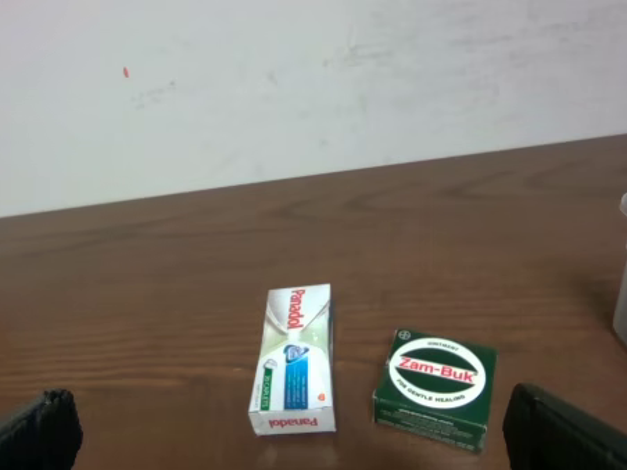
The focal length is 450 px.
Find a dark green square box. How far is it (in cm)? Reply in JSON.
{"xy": [433, 393], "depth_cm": 26.1}
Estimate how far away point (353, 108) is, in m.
0.565
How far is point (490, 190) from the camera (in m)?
0.502
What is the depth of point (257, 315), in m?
0.381
